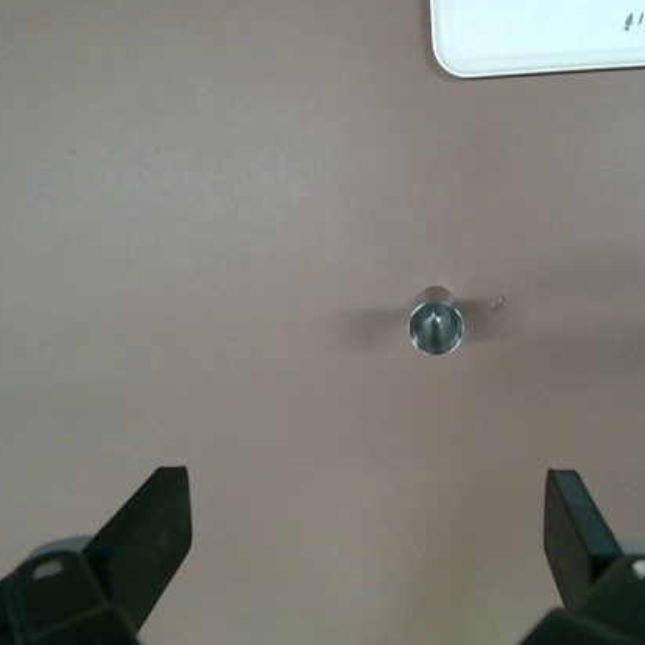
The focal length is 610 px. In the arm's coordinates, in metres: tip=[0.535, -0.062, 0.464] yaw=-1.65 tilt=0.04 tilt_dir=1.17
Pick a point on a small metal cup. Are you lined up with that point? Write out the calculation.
Small metal cup: pixel (433, 324)
Spot straight below the gripper: (411, 318)
Error right in the picture ≈ 0.018 m
Error up in the picture ≈ -0.005 m
Picture right, in the arm's axes = (cos(yaw), sin(yaw)) = (cos(-1.65), sin(-1.65)) = (-0.079, -0.997)
Picture up, in the arm's axes = (-sin(yaw), cos(yaw)) = (0.997, -0.079)
Move = error right · picture right + error up · picture up = 0.018 · (-0.079, -0.997) + (-0.005) · (0.997, -0.079) = (-0.006, -0.018) m
New position = tip + move = (0.535, -0.062) + (-0.006, -0.018) = (0.529, -0.080) m
Length of the move = √((-0.006)² + (-0.018)²) = 0.019 m
Lined up (within 0.02 m)? 0.019 < 0.02, so yes
